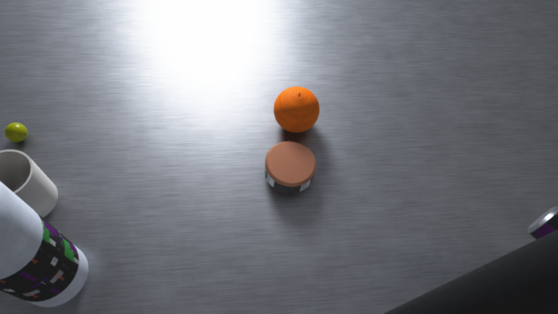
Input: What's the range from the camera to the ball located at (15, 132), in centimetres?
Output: approximately 65.0 centimeters
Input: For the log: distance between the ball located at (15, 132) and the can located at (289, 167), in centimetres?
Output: approximately 44.6 centimeters
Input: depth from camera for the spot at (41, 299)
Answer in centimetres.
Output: approximately 51.1 centimeters
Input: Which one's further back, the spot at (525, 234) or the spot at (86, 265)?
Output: the spot at (525, 234)
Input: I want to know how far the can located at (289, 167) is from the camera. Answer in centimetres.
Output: approximately 65.2 centimeters
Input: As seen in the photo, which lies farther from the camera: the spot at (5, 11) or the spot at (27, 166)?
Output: the spot at (5, 11)
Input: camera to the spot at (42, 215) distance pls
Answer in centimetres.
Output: approximately 60.8 centimeters
